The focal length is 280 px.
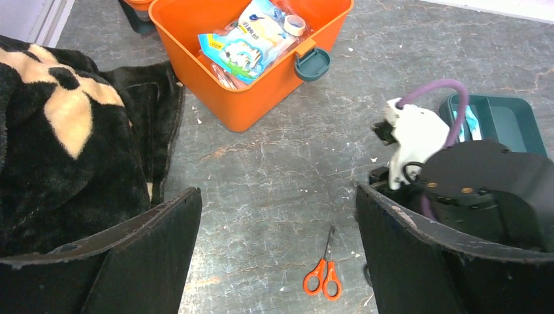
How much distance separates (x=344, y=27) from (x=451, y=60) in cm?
20.6

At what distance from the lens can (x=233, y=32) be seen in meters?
0.377

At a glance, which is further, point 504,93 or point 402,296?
point 504,93

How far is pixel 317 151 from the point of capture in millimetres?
423

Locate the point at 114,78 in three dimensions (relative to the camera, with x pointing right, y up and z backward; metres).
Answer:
(-0.240, 0.115, -0.404)

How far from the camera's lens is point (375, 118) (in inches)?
17.90

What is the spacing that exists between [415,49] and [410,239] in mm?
523

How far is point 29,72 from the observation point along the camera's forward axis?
0.234m

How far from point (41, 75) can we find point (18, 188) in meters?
0.114

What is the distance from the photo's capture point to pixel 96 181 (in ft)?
0.766

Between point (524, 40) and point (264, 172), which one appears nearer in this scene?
point (264, 172)

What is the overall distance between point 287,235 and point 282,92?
0.199m

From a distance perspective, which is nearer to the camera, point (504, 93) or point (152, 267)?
point (152, 267)

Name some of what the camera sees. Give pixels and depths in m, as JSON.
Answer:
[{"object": "teal latch", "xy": [311, 64], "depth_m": 0.343}]

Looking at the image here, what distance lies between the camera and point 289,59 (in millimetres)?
325

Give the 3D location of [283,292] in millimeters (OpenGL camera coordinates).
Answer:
(2, -170, -355)

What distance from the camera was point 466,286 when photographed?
0.061 meters

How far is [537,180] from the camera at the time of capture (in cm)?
15.4
